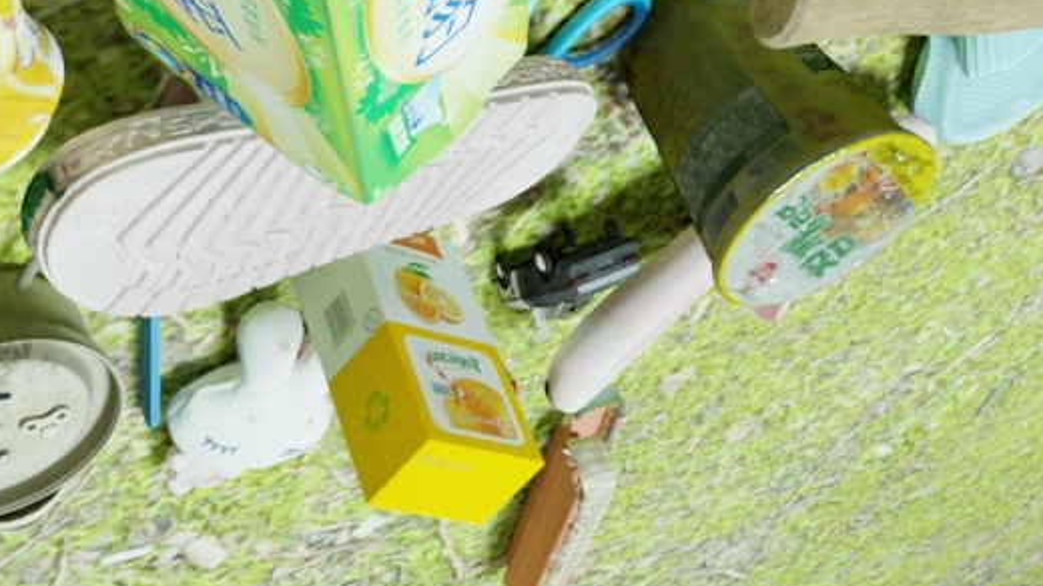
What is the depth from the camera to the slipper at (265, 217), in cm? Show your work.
Edges: (30, 246), (598, 105)
True span across the view: about 20.2 cm
Apparent span = sqrt((598 - 30)^2 + (246 - 105)^2) = 585 px
Focal length: about 1840 px
Distance = focal length * true span / apparent span = 1840 * 20.2 / 585 = 63.5 cm
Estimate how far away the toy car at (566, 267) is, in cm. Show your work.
Edges: (501, 299), (634, 239)
True span across the view: about 6.3 cm
Apparent span = sqrt((634 - 501)^2 + (299 - 239)^2) = 146 px
Distance = focal length * true span / apparent span = 1840 * 6.3 / 146 = 79.4 cm
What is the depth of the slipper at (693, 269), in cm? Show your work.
Edges: (545, 392), (909, 112)
True span across the view: about 21.0 cm
Apparent span = sqrt((909 - 545)^2 + (392 - 112)^2) = 459 px
Distance = focal length * true span / apparent span = 1840 * 21.0 / 459 = 84.2 cm
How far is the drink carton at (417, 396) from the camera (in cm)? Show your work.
Edges: (375, 247), (470, 523)
True span across the view: about 11.5 cm
Apparent span = sqrt((470 - 375)^2 + (523 - 247)^2) = 292 px
Distance = focal length * true span / apparent span = 1840 * 11.5 / 292 = 72.5 cm
